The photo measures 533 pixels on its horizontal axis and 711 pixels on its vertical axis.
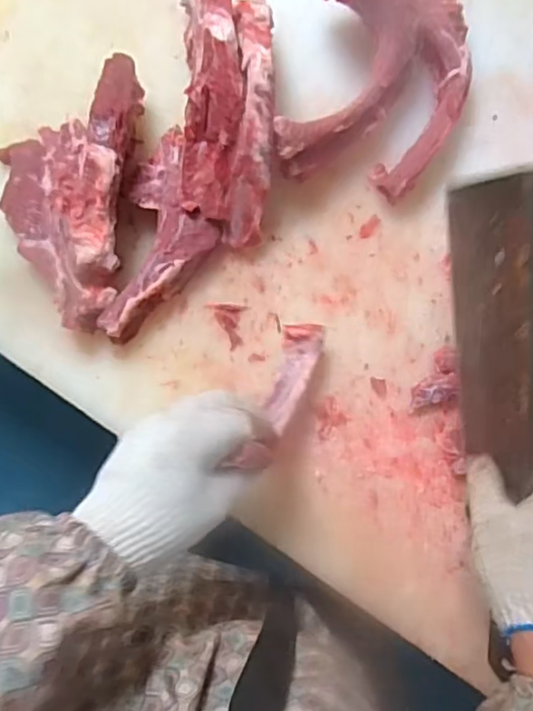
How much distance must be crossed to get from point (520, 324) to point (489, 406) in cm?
8.9

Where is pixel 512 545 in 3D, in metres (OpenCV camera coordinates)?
(0.166, 0.128, 0.394)

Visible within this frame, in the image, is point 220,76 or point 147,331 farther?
point 147,331

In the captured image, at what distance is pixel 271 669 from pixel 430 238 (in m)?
0.412

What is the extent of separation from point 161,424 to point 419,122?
1.302 ft

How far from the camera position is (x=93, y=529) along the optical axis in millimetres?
383

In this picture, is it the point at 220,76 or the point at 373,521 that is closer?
the point at 220,76

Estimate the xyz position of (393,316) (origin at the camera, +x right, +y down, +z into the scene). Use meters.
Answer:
(0.128, -0.039, 0.602)

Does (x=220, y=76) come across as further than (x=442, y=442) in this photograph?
No

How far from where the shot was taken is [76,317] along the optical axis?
0.542 meters

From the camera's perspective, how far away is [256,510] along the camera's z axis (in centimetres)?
57.1

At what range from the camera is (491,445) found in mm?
459

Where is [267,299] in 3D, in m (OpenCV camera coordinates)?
(0.003, -0.053, 0.594)

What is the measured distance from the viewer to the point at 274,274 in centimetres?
59.5

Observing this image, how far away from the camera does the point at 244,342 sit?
23.35 inches

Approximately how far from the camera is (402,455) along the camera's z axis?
59.4 centimetres

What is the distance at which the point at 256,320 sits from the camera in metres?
0.594

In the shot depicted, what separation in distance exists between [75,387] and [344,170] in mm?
329

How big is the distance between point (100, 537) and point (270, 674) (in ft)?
0.504

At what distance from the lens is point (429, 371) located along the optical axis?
0.599 meters

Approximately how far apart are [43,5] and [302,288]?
13.57 inches
